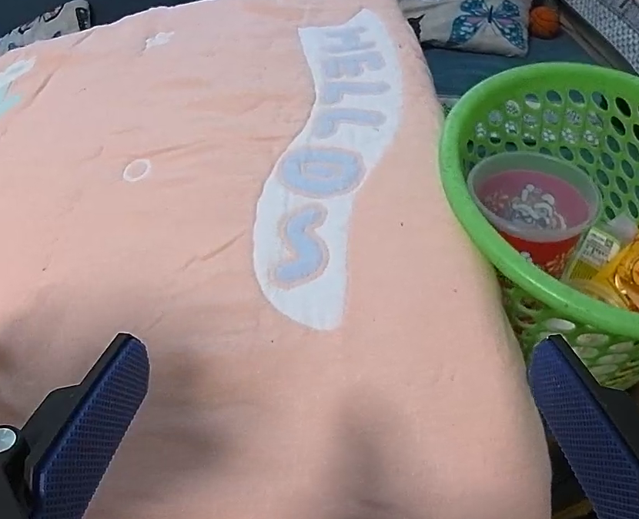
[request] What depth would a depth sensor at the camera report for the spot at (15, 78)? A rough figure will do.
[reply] Relative to the camera, the spot at (15, 78) sits at a depth of 52 centimetres.
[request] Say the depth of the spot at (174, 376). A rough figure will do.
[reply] The picture puts the spot at (174, 376) at a depth of 23 centimetres.
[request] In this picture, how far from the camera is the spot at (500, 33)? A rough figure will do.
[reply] Seen from the camera, the spot at (500, 33) lies at a depth of 98 centimetres.
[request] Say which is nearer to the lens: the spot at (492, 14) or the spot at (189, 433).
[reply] From the camera's viewpoint, the closer of the spot at (492, 14) and the spot at (189, 433) is the spot at (189, 433).
